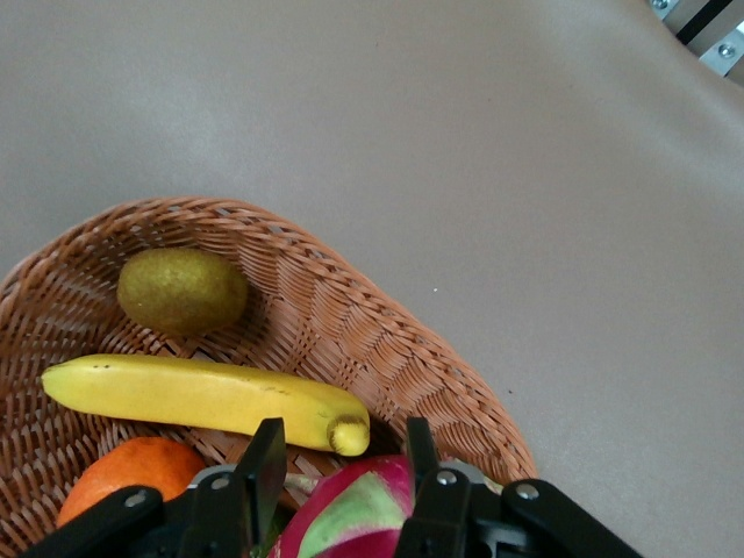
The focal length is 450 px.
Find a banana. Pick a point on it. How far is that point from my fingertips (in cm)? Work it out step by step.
Where the fingertips would meet: pixel (345, 444), depth ≈ 16.4 cm
Banana: pixel (169, 390), depth ≈ 25.1 cm
Ahead = object depth − fingertip depth = 25.1 − 16.4 = 8.7 cm
Right of the fingertips ≈ -10.5 cm
Down from the fingertips ≈ 0.2 cm
Distance = √(ahead² + right² + down²) = √(8.7² + (-10.5)² + 0.2²) = 13.6 cm
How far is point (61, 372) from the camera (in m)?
0.246
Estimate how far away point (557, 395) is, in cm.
29.7
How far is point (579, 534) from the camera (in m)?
0.093
